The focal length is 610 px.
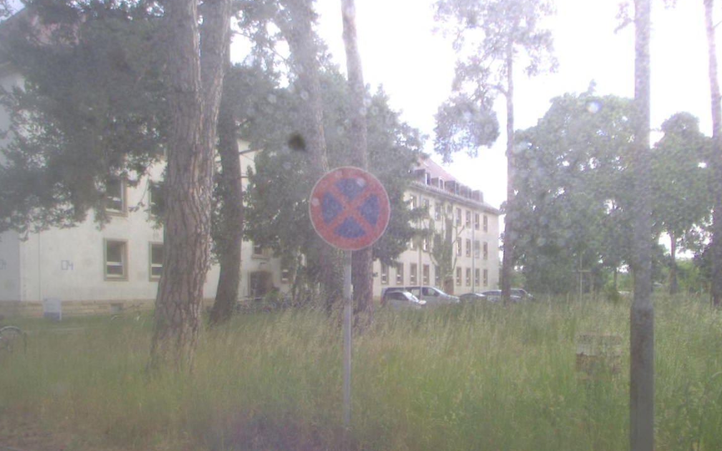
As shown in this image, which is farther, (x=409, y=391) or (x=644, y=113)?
(x=409, y=391)

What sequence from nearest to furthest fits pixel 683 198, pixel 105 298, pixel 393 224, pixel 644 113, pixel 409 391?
1. pixel 644 113
2. pixel 393 224
3. pixel 409 391
4. pixel 105 298
5. pixel 683 198

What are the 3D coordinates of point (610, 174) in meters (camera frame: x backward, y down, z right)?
(-51.64, -4.04, 20.85)

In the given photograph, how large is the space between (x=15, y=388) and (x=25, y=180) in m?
11.6

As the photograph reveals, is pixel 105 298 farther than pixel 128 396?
Yes

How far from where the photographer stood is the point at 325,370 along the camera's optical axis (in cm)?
579

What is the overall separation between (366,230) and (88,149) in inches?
264

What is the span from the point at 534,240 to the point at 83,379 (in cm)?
4189

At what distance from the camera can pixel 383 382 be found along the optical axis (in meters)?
4.94

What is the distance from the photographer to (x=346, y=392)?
18.0 ft

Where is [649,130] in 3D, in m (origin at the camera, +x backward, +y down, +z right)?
(-3.01, -0.44, 1.40)

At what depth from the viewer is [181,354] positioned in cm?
682

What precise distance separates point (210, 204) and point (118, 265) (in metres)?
30.6

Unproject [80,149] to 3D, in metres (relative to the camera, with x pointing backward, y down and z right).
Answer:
(-9.73, -1.12, -4.35)

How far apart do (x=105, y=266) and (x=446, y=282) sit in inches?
1724

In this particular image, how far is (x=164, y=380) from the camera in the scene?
584cm

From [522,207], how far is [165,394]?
45.3 m

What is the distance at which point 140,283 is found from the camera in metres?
35.2

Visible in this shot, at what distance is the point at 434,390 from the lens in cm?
454

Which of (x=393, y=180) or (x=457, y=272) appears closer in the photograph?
(x=393, y=180)

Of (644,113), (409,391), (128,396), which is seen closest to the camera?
(644,113)

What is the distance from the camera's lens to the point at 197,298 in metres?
7.09

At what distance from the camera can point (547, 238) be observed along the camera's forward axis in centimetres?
4559
